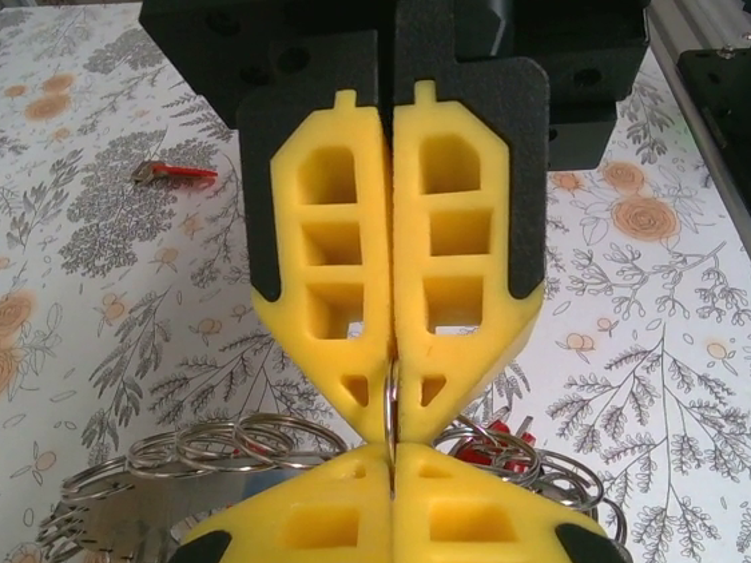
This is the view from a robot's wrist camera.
Report fingertip-to-red key at <171, 170> range. Roughly is fine.

Around 34 centimeters, I'd say.

